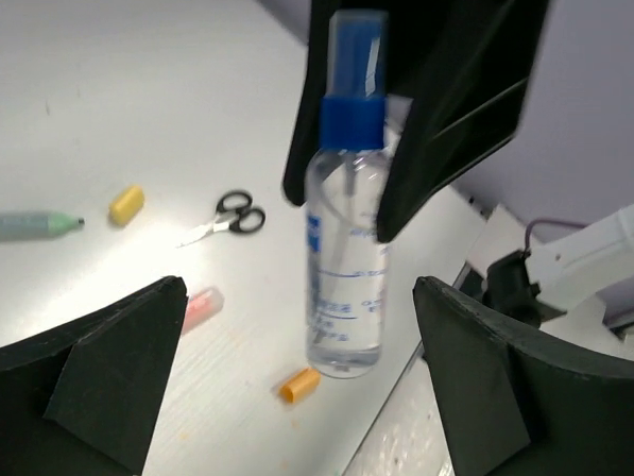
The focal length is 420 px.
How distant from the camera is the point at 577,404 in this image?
57mm

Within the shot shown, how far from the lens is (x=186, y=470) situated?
1.159 feet

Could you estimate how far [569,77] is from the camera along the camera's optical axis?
0.613 m

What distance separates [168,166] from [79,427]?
45.3 cm

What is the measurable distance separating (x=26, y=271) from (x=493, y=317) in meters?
0.411

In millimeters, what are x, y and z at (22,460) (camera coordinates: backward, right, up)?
(-70, -50, -38)

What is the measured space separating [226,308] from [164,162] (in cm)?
19.8

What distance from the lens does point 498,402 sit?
82 millimetres

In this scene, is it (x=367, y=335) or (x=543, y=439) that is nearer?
(x=543, y=439)

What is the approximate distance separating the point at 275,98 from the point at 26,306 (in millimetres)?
448

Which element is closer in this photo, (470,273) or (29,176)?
(29,176)

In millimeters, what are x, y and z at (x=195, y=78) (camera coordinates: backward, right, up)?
(-596, -174, 231)

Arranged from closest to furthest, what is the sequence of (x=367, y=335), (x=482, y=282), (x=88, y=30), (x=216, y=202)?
(x=367, y=335)
(x=216, y=202)
(x=88, y=30)
(x=482, y=282)

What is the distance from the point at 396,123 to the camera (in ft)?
2.517

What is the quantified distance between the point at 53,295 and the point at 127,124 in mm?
231

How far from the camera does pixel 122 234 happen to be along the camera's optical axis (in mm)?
432

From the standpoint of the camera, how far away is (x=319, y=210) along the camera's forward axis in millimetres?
141

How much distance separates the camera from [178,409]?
0.374 meters

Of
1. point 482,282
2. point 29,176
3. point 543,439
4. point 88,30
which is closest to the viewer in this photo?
point 543,439

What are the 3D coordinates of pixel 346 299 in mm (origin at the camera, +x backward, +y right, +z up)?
(-148, 11, -22)

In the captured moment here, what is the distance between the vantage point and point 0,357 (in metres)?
0.076

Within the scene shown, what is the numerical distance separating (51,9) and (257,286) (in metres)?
0.460

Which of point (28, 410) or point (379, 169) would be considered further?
point (379, 169)
